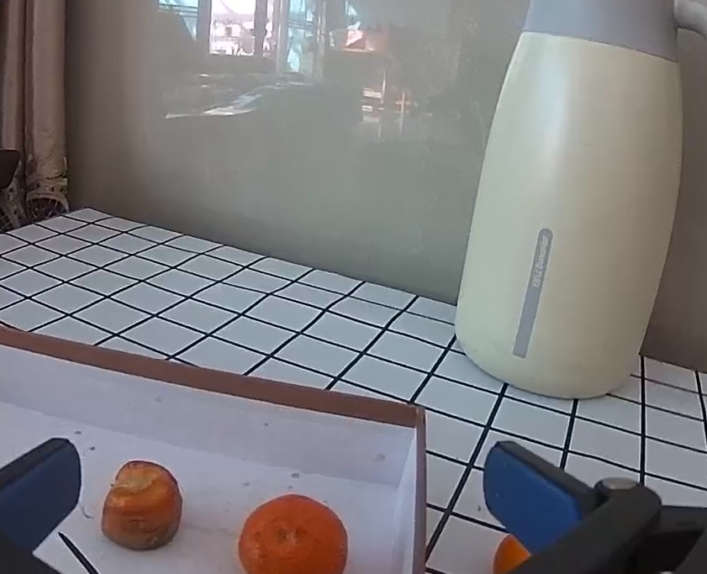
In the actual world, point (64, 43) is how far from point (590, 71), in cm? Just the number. 57.0
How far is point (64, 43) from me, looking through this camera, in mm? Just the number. 622
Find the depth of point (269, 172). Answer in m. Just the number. 0.587
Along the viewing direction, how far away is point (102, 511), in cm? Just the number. 24.0
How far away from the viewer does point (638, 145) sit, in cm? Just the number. 33.0
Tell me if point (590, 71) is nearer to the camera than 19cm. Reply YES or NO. NO.
